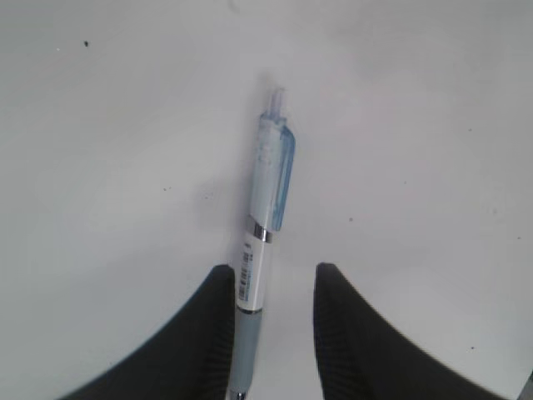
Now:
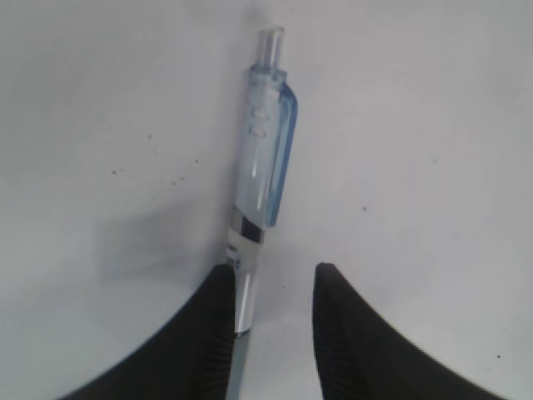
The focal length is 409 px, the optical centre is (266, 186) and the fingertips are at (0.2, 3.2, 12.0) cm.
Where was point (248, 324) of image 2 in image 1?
[260, 304]
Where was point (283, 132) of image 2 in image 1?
[285, 160]
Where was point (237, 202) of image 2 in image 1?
[251, 212]
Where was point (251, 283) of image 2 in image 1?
[262, 272]
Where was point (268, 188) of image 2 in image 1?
[274, 203]
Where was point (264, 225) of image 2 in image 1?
[271, 230]
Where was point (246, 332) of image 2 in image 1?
[259, 310]
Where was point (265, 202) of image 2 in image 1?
[271, 213]
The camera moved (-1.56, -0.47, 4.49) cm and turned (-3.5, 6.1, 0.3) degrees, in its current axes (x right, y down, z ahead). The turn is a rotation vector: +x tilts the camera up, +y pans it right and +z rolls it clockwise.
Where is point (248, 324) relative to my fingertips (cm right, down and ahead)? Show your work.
In image 1: (260, 304)
Lens distortion: small
With the camera's turn undone = (260, 304) rotated by (3.5, -6.1, -0.3) degrees = (217, 278)
Disparity in y = 278 - 324 = -46 px
Pixels from centre = 278 - 186 = 92 px
Depth = (focal length × move down - pixels from centre × move ahead) / disparity = (409 × (-0.47) - 92 × 4.49) / (-46) = (-192.23 - 413.08) / (-46) = -605.31 / (-46) = 13.2 cm
Right of the camera = (x - centre x) × depth / focal length = (248 - 266) × 13.2 / 409 = -0.6 cm
Down from the camera = (y - centre y) × depth / focal length = (324 - 186) × 13.2 / 409 = 4.5 cm
From the fingertips = (right, down, depth) - fingertips = (-0.6, 4.5, 13.2) - (0.2, 3.2, 12.0) = (-0.8, 1.3, 1.2) cm
Is that point where the fingertips would close? maybe
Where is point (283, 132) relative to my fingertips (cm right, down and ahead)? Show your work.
In image 1: (285, 160)
Lens distortion: small
With the camera's turn undone = (285, 160) rotated by (3.5, -6.1, -0.3) degrees = (241, 135)
Disparity in x = 241 - 283 = -42 px
Pixels from centre = 241 - 266 = -25 px
Depth = (focal length × move right - pixels from centre × move ahead) / disparity = (409 × (-1.56) - (-25) × 4.49) / (-42) = (-638.04 - (-112.25)) / (-42) = -525.79 / (-42) = 12.5 cm
Right of the camera = (x - centre x) × depth / focal length = (283 - 266) × 12.5 / 409 = 0.5 cm
Down from the camera = (y - centre y) × depth / focal length = (132 - 186) × 12.5 / 409 = -1.7 cm
From the fingertips = (right, down, depth) - fingertips = (0.5, -1.7, 12.5) - (0.2, 3.2, 12.0) = (0.3, -4.9, 0.5) cm
Is that point where the fingertips would close? no
